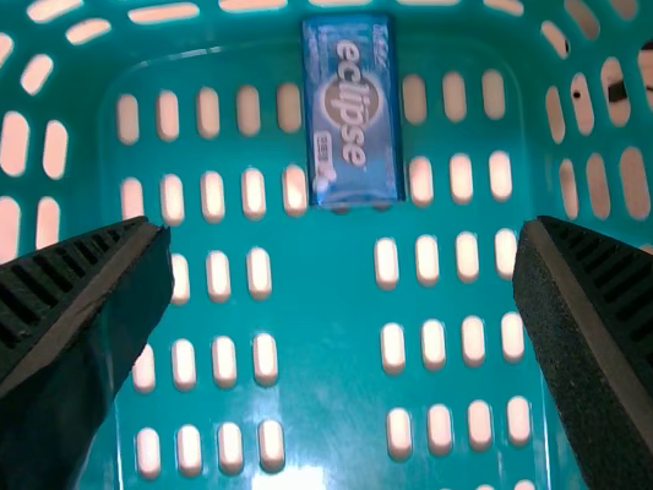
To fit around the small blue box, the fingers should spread 3.7 cm.
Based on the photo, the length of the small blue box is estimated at 7.6 cm.
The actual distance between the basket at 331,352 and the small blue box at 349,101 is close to 11.0 cm.
